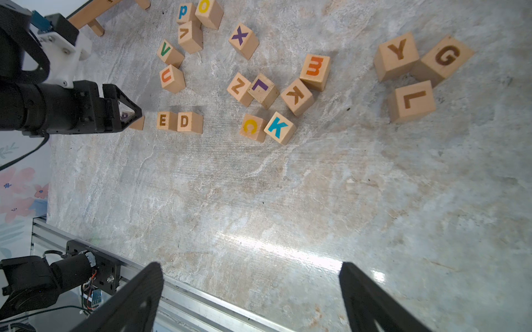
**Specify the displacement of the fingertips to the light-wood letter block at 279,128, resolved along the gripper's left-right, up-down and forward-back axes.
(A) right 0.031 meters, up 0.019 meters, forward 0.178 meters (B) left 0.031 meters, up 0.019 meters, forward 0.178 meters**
(A) right 0.031 meters, up 0.019 meters, forward 0.178 meters

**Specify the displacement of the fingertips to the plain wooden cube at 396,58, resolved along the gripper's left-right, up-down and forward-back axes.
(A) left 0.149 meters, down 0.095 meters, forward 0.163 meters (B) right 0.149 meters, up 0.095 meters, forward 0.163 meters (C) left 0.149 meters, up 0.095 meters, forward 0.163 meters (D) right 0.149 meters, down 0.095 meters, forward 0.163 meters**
(B) right 0.149 meters, up 0.095 meters, forward 0.163 meters

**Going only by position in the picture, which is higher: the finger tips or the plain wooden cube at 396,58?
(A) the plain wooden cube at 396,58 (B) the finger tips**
(A) the plain wooden cube at 396,58

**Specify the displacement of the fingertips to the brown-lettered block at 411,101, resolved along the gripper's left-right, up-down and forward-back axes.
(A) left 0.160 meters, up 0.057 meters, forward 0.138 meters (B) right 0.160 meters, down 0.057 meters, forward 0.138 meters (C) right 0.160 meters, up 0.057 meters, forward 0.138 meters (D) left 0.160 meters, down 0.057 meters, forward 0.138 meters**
(C) right 0.160 meters, up 0.057 meters, forward 0.138 meters

